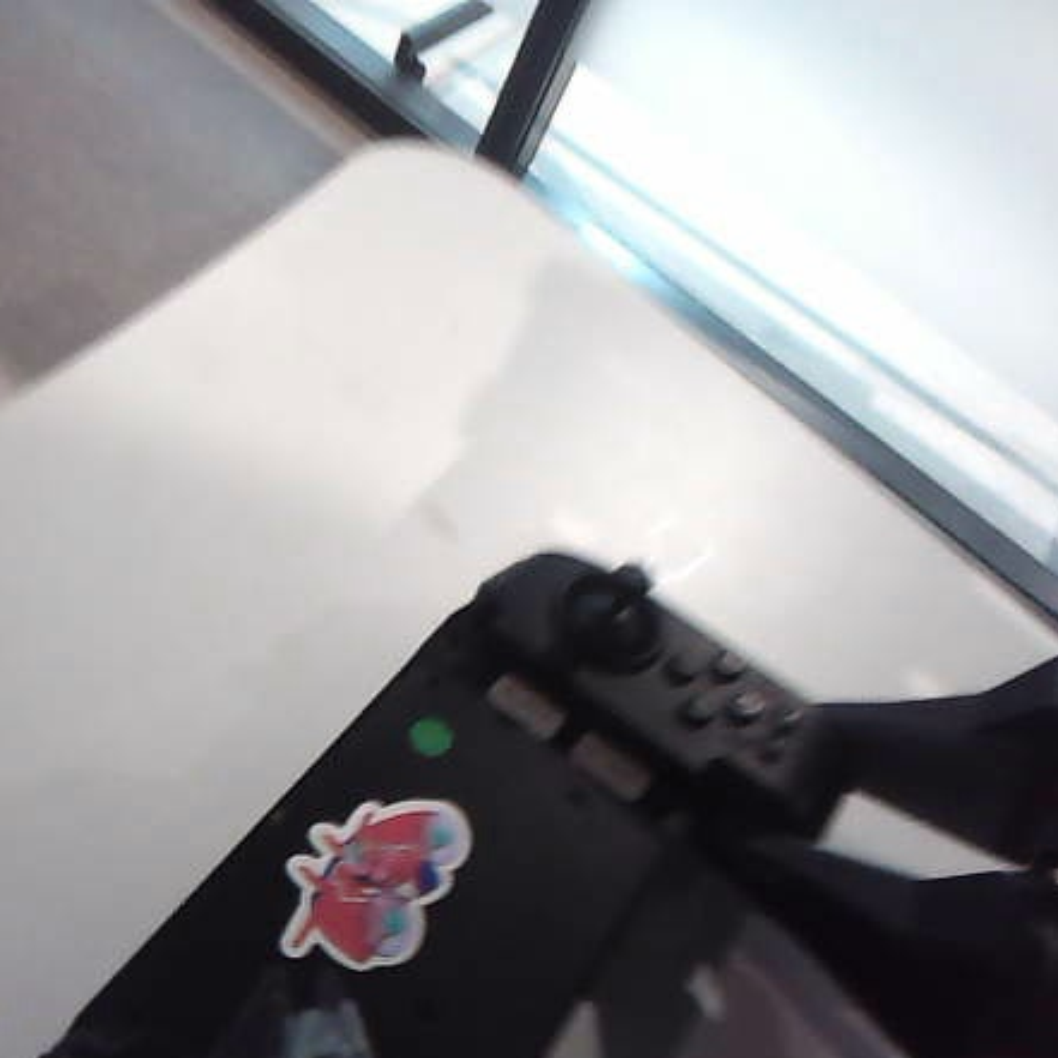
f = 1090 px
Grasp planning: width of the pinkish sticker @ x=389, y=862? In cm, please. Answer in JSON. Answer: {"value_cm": 3.9}
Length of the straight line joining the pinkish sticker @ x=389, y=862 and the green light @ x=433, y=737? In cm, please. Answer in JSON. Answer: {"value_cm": 3.6}
